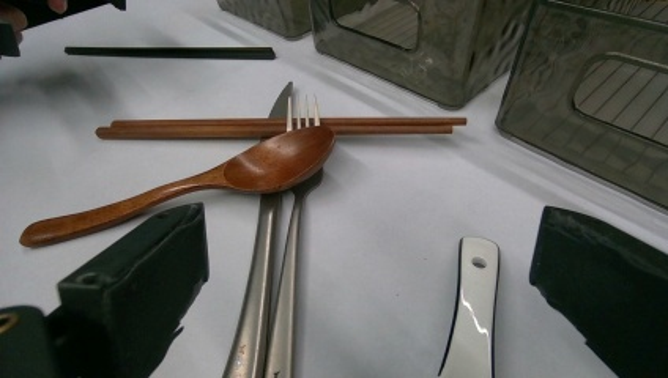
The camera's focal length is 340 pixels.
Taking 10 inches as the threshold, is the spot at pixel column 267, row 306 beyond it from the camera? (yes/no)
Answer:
No.
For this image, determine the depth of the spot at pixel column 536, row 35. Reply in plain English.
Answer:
The spot at pixel column 536, row 35 is at a depth of 6.3 inches.
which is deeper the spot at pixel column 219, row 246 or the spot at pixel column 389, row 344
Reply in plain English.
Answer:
Ranking the spot at pixel column 219, row 246 and the spot at pixel column 389, row 344 by depth, the farther comes out as the spot at pixel column 219, row 246.
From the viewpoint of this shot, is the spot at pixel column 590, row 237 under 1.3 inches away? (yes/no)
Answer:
No.
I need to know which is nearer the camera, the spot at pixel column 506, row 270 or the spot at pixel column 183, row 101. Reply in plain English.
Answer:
When the spot at pixel column 506, row 270 and the spot at pixel column 183, row 101 are compared by distance to the camera, the closer is the spot at pixel column 506, row 270.
